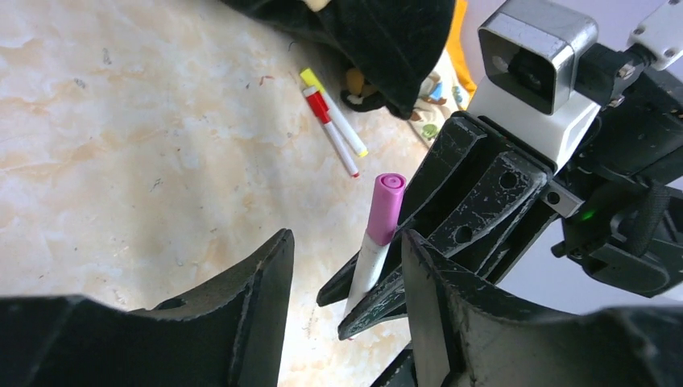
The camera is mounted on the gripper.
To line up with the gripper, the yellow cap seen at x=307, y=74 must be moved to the right in this image.
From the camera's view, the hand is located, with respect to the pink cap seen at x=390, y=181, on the left.
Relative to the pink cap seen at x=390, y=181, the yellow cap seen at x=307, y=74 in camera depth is farther.
